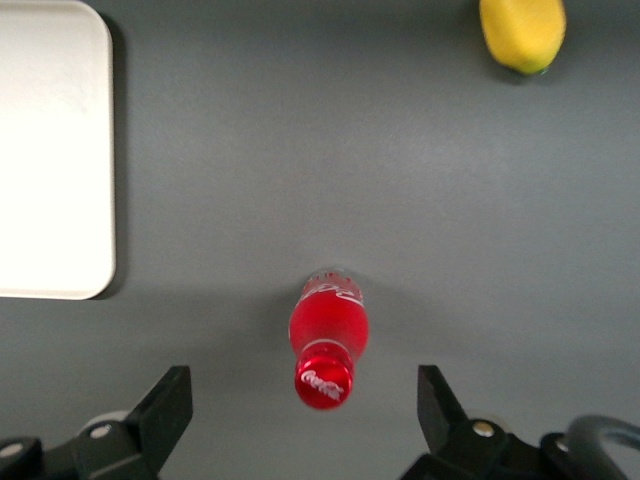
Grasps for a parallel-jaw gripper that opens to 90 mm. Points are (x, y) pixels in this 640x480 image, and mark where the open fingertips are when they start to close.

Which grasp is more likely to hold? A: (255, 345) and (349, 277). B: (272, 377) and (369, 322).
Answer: B

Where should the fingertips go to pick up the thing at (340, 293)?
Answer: [[290, 307], [364, 402]]

